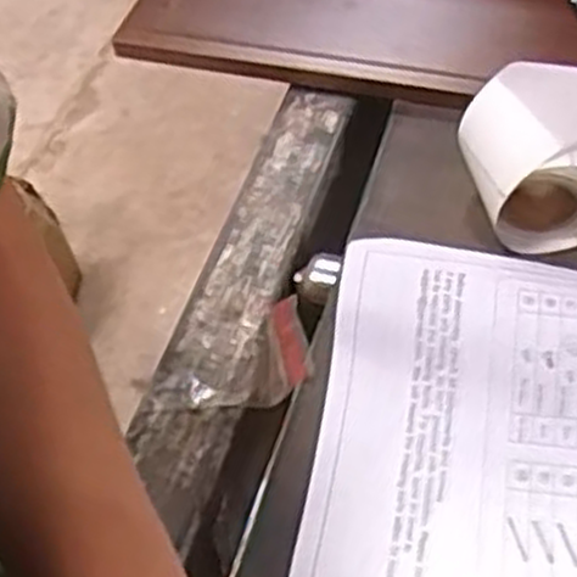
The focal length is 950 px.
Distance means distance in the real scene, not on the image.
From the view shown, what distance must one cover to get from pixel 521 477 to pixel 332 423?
0.094 meters

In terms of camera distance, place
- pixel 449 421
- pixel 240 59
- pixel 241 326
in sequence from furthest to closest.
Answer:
pixel 240 59
pixel 241 326
pixel 449 421

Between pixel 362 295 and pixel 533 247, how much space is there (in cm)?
11.2

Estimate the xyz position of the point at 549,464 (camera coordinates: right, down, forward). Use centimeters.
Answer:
(12.4, 8.3, 44.9)

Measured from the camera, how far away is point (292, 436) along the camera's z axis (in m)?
0.483

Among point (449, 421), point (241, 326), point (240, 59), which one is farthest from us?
point (240, 59)

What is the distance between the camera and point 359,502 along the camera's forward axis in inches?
17.54

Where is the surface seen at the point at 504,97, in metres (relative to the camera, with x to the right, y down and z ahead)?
(0.119, -0.105, 0.505)

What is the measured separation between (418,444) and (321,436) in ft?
0.153

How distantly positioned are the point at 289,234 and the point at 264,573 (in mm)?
198

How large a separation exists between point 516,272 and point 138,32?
32.3cm

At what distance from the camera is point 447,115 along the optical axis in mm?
595

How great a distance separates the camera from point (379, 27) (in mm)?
638

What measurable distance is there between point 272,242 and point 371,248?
69 millimetres

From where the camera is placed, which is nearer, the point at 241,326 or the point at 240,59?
the point at 241,326

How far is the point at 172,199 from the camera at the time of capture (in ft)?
6.013

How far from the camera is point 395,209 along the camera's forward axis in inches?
21.95

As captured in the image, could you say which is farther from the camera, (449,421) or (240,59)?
(240,59)

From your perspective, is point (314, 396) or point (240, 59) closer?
point (314, 396)

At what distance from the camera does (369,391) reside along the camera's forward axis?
0.478 metres

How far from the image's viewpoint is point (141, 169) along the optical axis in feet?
6.380

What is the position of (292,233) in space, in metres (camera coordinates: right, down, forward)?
(0.003, -0.033, 0.557)

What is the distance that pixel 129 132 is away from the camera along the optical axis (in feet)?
6.563
